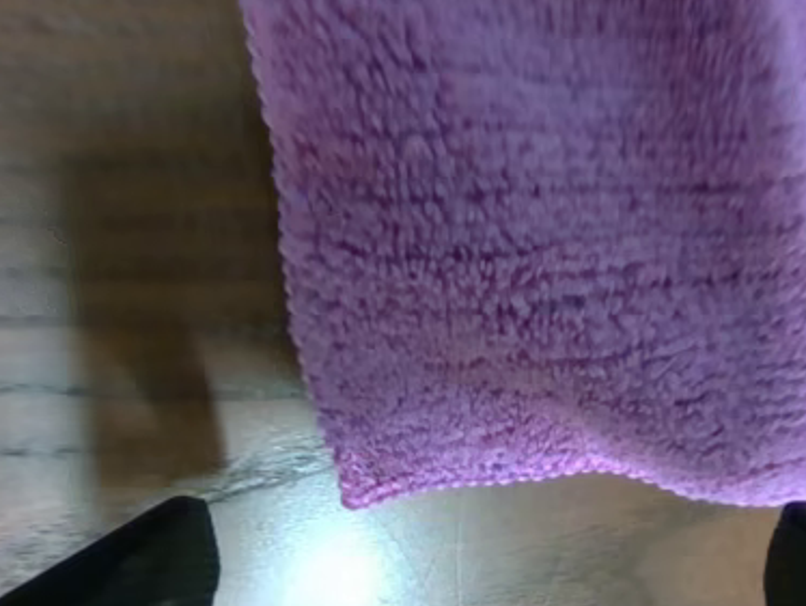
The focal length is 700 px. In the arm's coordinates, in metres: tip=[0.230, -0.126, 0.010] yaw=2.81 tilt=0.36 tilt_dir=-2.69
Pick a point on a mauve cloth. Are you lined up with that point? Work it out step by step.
Mauve cloth: pixel (723, 167)
Where the gripper would land: (455, 487)
Gap right in the picture ≈ 0.041 m
Gap up in the picture ≈ 0.049 m
Picture right, in the arm's axes = (cos(yaw), sin(yaw)) = (cos(2.81), sin(2.81)) = (-0.946, 0.326)
Picture up, in the arm's axes = (-sin(yaw), cos(yaw)) = (-0.326, -0.946)
Move = gap right · picture right + gap up · picture up = 0.041 · (-0.946, 0.326) + 0.049 · (-0.326, -0.946) = (-0.055, -0.033) m
New position = tip + move = (0.230, -0.126) + (-0.055, -0.033) = (0.175, -0.159) m
Length of the move = √((-0.055)² + (-0.033)²) = 0.064 m
Lined up (within 0.02 m)? 0.064 ≥ 0.02, so no
